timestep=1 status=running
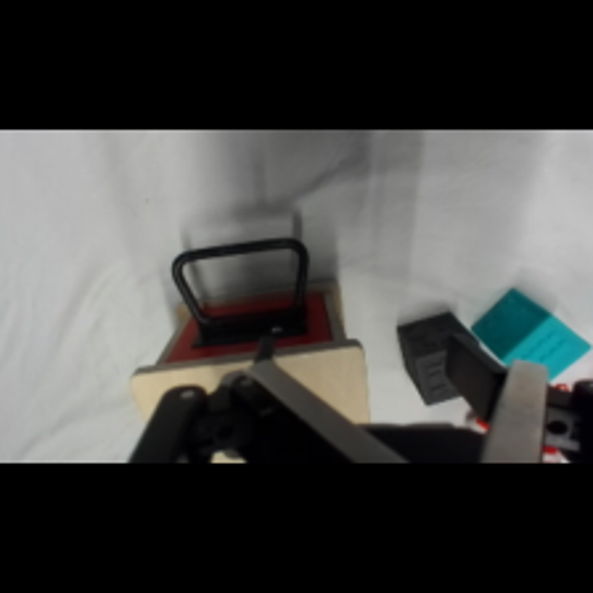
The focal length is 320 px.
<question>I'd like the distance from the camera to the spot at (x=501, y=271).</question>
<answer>30.3cm</answer>
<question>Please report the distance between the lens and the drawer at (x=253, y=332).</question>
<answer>24.2cm</answer>
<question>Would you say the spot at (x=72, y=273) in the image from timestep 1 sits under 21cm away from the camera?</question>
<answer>No</answer>
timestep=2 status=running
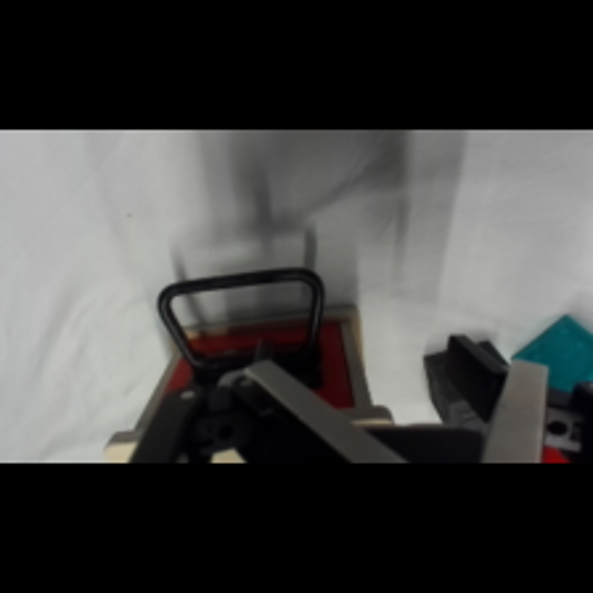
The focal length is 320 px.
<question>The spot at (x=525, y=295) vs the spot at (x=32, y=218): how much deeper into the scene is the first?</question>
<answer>3.4cm</answer>
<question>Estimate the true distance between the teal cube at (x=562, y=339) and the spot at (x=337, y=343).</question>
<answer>18.4cm</answer>
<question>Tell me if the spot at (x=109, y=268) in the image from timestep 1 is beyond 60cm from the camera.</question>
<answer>No</answer>
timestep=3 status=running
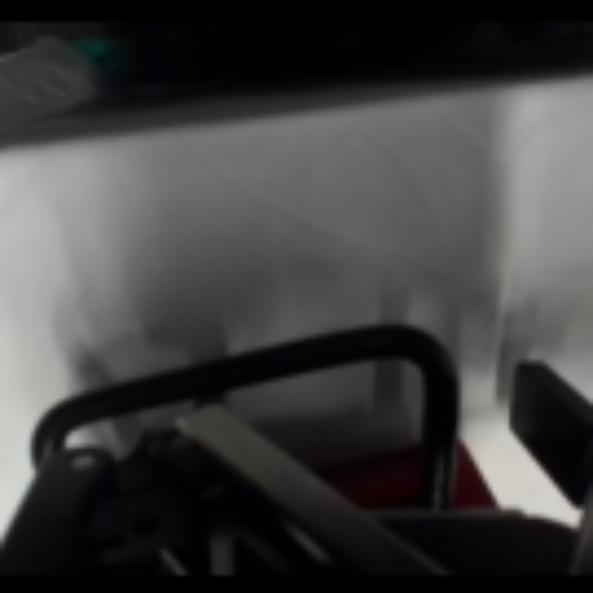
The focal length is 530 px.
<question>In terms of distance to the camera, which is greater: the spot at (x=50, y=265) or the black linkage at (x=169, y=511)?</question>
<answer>The spot at (x=50, y=265)</answer>
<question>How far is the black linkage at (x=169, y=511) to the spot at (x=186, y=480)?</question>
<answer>0.7cm</answer>
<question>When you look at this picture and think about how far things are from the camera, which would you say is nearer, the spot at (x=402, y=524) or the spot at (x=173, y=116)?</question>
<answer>The spot at (x=402, y=524)</answer>
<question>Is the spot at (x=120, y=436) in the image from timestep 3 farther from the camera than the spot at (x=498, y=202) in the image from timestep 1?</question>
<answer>No</answer>
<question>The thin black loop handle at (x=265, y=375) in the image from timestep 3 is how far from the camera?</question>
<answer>14.5cm</answer>
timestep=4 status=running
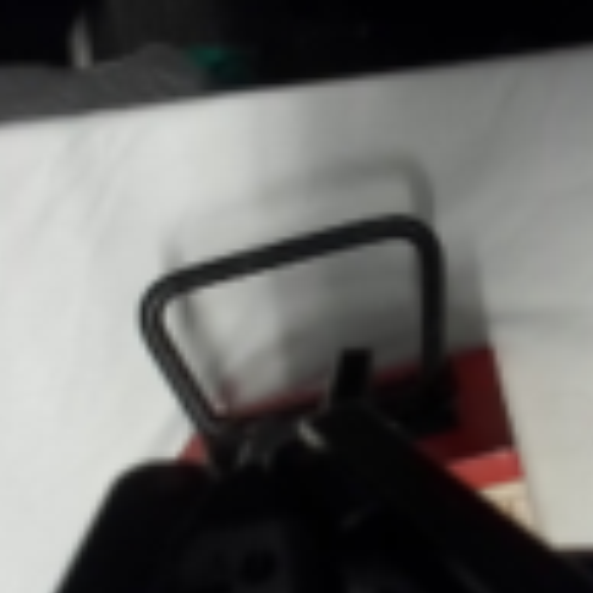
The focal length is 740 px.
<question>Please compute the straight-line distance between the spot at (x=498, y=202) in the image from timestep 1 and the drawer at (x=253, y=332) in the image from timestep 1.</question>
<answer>23.7cm</answer>
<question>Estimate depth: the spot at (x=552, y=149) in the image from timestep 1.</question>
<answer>26.0cm</answer>
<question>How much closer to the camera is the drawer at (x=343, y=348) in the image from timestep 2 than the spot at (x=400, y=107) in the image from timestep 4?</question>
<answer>4.5cm</answer>
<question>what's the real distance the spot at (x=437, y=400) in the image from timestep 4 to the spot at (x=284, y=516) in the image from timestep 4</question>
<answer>16.4cm</answer>
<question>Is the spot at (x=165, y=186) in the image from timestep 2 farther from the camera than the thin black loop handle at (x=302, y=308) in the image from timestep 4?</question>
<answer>No</answer>
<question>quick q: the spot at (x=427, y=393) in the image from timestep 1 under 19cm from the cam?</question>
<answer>No</answer>
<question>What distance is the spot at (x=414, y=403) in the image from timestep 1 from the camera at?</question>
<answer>36.7cm</answer>
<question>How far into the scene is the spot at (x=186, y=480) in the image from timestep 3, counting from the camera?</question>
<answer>9.9cm</answer>
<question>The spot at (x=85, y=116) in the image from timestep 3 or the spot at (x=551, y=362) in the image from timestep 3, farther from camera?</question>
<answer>The spot at (x=551, y=362) in the image from timestep 3</answer>
